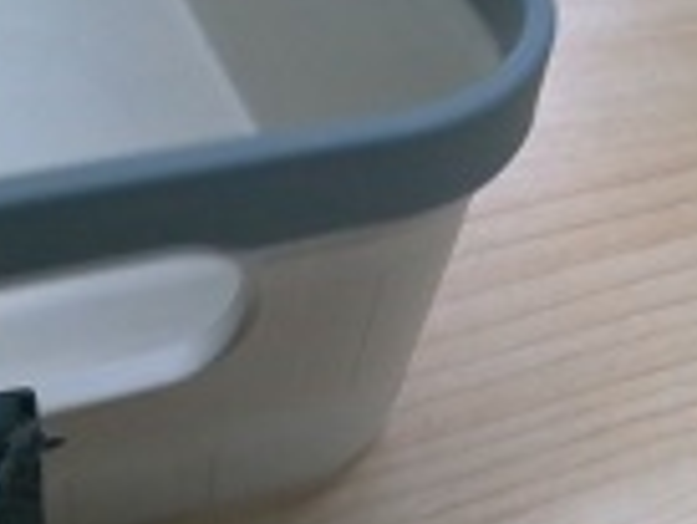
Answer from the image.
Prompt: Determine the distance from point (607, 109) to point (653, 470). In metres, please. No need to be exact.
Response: About 0.12 m apart.

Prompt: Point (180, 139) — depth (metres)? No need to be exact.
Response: Around 0.27 m.

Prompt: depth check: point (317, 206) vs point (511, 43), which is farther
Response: point (511, 43)

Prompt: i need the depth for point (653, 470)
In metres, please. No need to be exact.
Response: Maybe 0.22 m.

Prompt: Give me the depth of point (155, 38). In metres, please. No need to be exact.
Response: The camera is 0.30 m from point (155, 38).

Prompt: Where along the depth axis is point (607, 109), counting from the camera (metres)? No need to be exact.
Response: 0.31 m.

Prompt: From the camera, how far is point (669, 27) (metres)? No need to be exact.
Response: Depth: 0.34 m.

